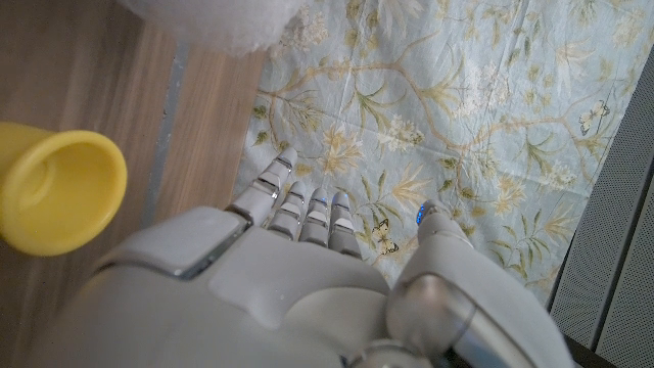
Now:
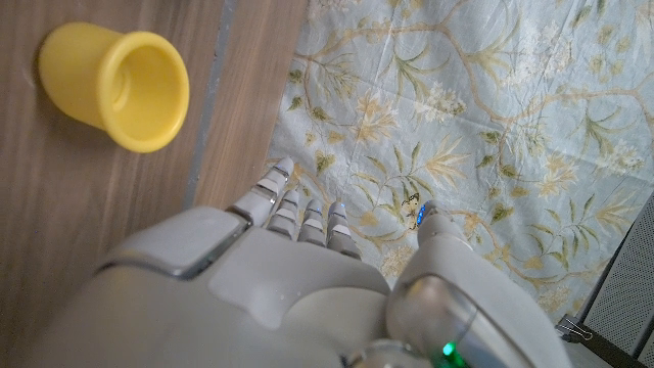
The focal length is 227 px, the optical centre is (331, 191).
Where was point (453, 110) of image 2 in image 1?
[413, 140]
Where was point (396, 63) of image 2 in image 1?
[358, 98]
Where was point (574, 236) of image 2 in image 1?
[529, 248]
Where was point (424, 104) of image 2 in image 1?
[386, 135]
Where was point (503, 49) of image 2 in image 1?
[452, 85]
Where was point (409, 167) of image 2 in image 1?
[376, 194]
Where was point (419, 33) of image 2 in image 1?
[377, 71]
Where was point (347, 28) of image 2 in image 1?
[309, 66]
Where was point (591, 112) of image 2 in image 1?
[530, 138]
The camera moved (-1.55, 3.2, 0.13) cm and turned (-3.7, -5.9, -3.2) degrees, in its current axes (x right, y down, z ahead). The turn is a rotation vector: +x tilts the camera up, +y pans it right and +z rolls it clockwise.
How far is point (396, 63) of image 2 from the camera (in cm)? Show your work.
Same point in image 1: (358, 98)
Lens distortion: small, but non-square pixels can throw off triangulation
Depth by eye ~ 46.5 cm
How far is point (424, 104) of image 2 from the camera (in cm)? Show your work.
Same point in image 1: (386, 135)
Lens distortion: small, but non-square pixels can throw off triangulation
Depth by eye ~ 48.4 cm
